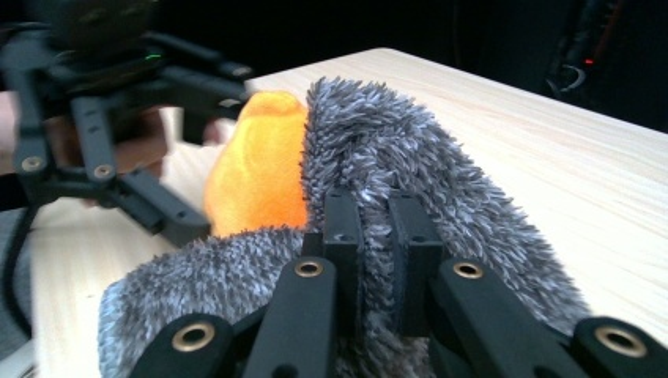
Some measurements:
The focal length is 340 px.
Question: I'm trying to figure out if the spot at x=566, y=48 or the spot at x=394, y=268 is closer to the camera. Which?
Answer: the spot at x=394, y=268

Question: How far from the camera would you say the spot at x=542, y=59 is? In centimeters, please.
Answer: 141.9 cm

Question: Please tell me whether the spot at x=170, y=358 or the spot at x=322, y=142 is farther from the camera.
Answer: the spot at x=322, y=142

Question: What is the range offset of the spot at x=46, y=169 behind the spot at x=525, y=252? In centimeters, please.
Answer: 3.3 cm

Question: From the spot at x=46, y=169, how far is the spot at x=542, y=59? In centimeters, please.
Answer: 170.8 cm

